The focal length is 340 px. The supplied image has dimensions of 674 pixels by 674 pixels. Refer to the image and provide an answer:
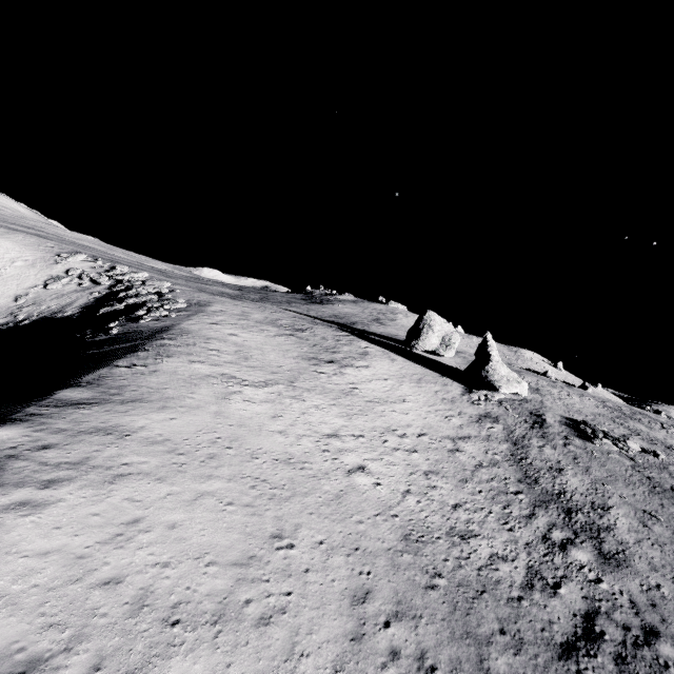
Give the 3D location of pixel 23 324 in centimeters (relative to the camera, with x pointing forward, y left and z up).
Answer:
(3781, 3515, 136)

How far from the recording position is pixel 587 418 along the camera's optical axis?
119 ft

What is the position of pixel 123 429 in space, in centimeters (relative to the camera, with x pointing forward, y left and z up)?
(1471, 931, -402)

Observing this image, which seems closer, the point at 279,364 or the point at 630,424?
the point at 279,364

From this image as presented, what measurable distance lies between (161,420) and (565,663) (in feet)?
60.7

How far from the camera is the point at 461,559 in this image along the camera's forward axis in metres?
15.2

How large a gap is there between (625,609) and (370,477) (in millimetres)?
12244

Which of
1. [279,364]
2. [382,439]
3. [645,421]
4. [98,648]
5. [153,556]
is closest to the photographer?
[98,648]

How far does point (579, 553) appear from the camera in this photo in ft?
58.1

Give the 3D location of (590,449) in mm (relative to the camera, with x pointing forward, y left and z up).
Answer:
(29516, -22183, -9823)

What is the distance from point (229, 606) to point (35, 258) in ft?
202

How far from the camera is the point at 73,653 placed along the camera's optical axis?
23.7 ft

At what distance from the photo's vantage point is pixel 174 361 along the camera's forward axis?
75.1 ft

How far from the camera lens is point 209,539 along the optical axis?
11.3m

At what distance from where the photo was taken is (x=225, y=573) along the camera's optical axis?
10.4 metres

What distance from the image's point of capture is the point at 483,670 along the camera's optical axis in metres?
10.5

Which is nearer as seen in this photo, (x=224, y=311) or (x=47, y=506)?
(x=47, y=506)

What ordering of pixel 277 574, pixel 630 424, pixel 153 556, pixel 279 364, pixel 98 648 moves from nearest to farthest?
pixel 98 648
pixel 153 556
pixel 277 574
pixel 279 364
pixel 630 424

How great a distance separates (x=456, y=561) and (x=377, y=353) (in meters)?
28.8

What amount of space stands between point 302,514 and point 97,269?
173ft

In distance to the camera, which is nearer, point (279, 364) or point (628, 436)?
point (279, 364)

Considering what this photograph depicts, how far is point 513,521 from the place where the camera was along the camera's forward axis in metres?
19.1

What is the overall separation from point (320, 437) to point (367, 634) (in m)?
11.1
